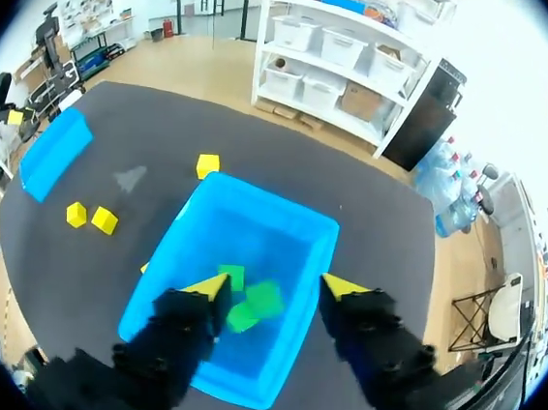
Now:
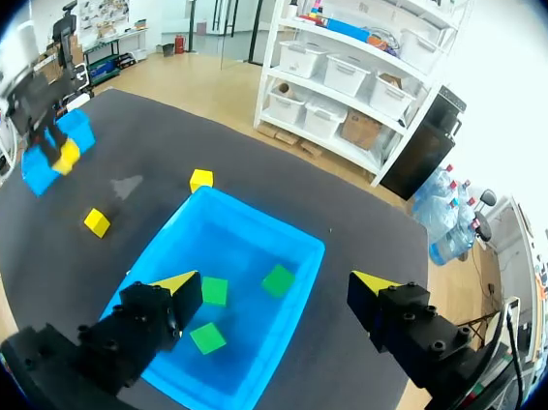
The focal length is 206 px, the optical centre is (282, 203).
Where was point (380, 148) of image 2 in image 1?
[381, 119]
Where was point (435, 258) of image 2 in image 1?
[439, 230]
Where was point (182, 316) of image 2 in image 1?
[218, 319]
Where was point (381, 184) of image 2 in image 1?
[383, 155]
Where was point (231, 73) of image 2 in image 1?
[224, 52]
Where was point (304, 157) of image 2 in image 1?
[304, 130]
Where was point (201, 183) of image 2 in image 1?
[209, 168]
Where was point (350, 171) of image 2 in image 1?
[351, 143]
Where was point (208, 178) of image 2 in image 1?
[215, 162]
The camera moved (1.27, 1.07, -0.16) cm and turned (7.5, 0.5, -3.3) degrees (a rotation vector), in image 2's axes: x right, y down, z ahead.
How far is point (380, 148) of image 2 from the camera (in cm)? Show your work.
In image 1: (381, 119)
Lens distortion: too large to triangulate
Estimated depth ≈ 158.0 cm
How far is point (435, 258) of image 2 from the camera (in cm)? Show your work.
In image 1: (439, 230)
Lens distortion: too large to triangulate
Estimated depth ≈ 113.8 cm
